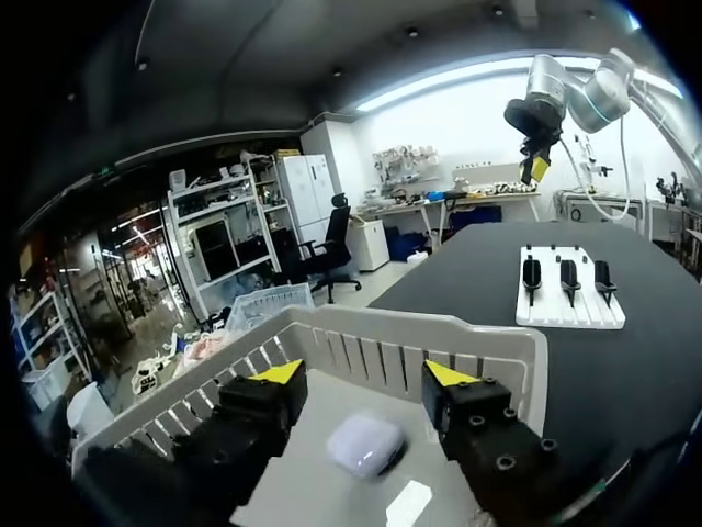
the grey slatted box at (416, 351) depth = 16.2 centimetres
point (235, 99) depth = 209.9 centimetres
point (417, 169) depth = 327.0 centimetres
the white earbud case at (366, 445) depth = 12.7 centimetres
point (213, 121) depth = 226.8 centimetres
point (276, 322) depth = 23.1 centimetres
